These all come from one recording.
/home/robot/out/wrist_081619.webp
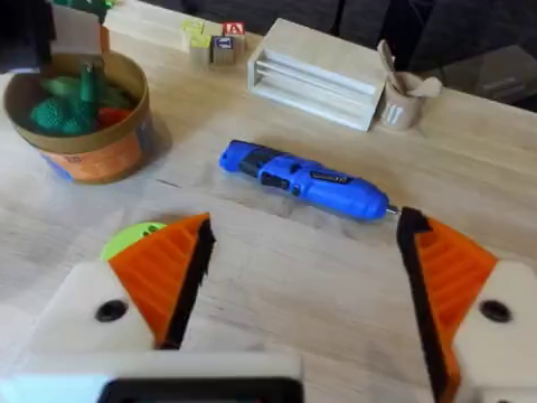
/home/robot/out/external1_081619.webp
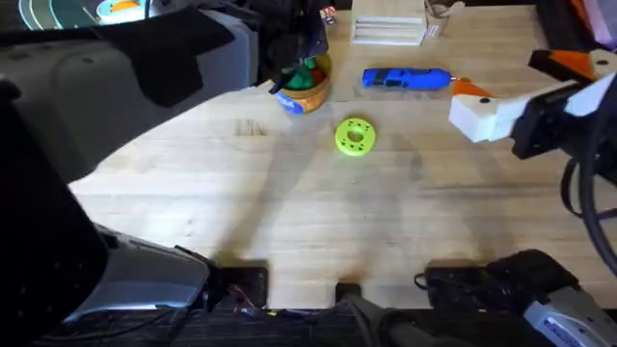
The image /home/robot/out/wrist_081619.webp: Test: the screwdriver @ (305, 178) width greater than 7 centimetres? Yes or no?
no
